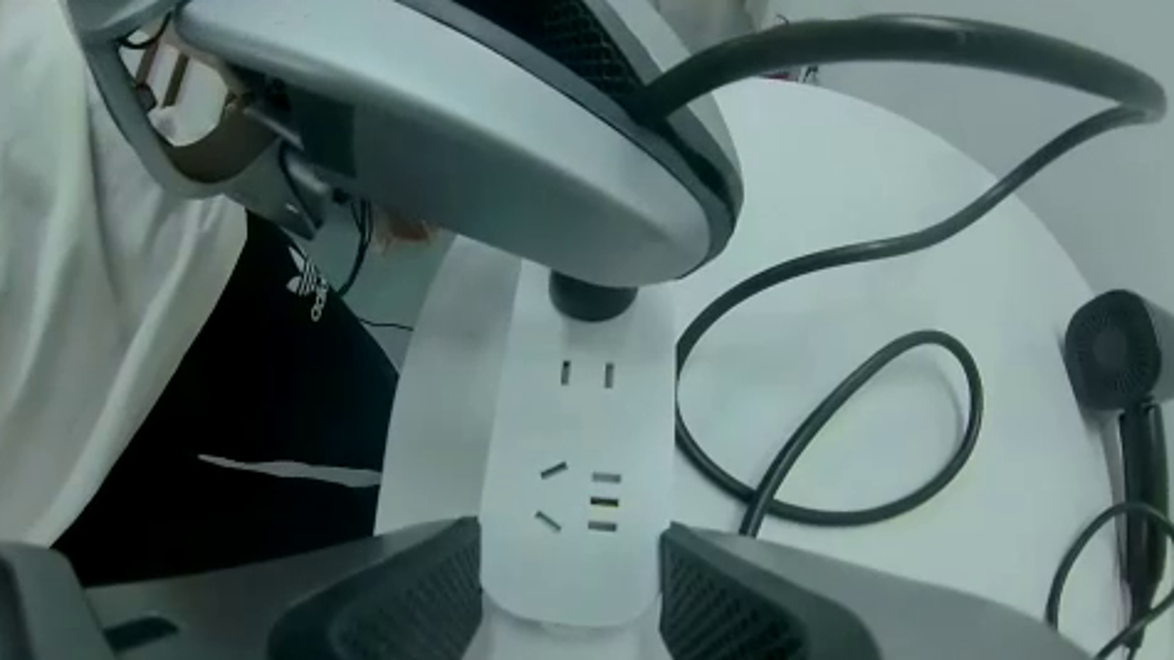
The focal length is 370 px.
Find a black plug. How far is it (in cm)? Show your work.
Location: (594, 297)
Edge pixels: (548, 292), (625, 309)
Size in pixels = √((625 − 548)² + (309 − 292)²) = 79 px
Real size ≈ 2.4 cm
Depth = focal length × real size ÷ size in pixels = 370 × 2.4 ÷ 79 = 11.2 cm
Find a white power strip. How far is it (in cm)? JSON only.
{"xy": [572, 468], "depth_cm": 9.2}
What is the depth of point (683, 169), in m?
0.08
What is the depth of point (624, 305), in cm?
11.2
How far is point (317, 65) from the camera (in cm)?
5.2
